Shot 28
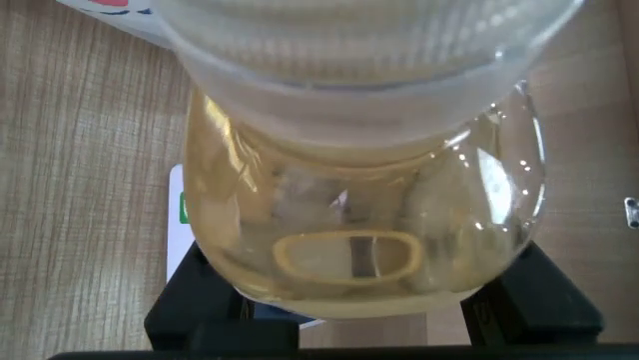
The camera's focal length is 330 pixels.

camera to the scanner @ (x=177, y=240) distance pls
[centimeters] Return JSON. {"result_cm": 18.0}
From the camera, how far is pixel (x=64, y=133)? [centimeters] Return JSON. {"result_cm": 15.6}
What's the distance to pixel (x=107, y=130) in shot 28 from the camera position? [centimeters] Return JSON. {"result_cm": 17.1}
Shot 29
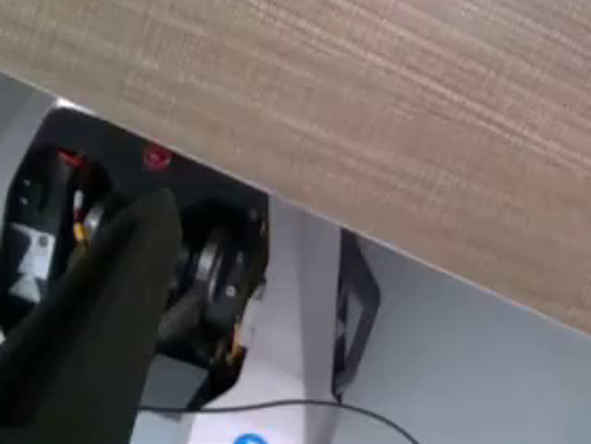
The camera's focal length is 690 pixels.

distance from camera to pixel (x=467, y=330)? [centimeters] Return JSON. {"result_cm": 117.7}
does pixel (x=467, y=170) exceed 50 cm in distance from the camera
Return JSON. {"result": false}
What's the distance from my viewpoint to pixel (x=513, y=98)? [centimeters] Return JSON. {"result_cm": 26.6}
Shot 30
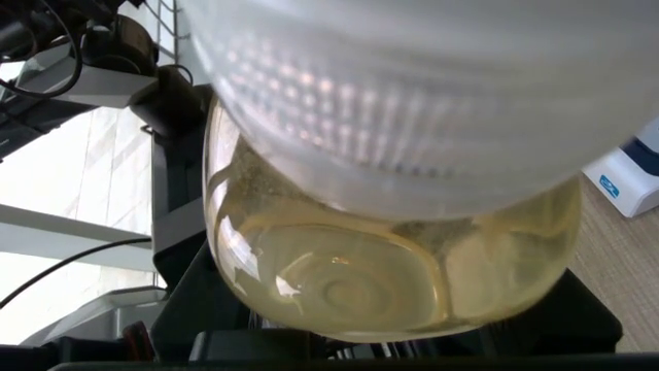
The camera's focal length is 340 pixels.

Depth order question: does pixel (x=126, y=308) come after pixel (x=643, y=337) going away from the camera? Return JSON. {"result": true}
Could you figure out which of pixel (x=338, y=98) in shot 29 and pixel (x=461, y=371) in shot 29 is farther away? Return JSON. {"result": "pixel (x=461, y=371) in shot 29"}
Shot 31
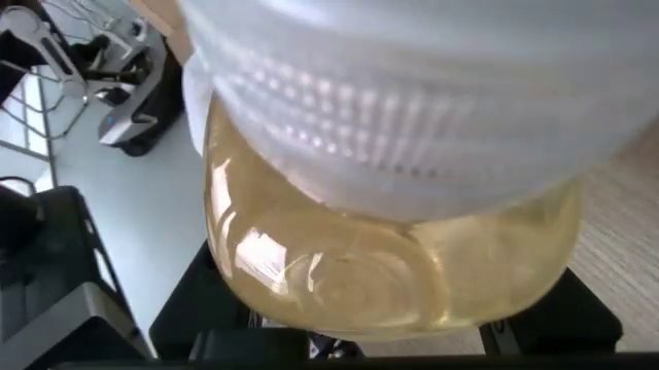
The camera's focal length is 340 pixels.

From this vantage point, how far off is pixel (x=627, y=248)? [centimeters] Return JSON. {"result_cm": 25.1}
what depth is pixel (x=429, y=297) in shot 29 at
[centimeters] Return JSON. {"result_cm": 117.7}
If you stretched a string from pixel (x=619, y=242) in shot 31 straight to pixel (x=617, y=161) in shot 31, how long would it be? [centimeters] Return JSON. {"result_cm": 6.8}
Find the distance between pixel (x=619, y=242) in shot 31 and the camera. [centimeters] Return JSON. {"result_cm": 25.5}
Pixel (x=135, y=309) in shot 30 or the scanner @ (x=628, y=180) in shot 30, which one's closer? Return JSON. {"result": "scanner @ (x=628, y=180) in shot 30"}
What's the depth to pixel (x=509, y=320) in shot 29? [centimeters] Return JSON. {"result_cm": 115.4}
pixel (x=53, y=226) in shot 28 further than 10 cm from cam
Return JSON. {"result": true}
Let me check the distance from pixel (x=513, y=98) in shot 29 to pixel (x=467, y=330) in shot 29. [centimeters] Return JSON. {"result_cm": 96.6}
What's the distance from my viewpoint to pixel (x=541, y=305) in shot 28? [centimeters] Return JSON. {"result_cm": 6.7}
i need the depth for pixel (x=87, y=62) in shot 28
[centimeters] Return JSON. {"result_cm": 16.7}
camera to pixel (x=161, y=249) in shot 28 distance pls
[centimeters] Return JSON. {"result_cm": 18.6}
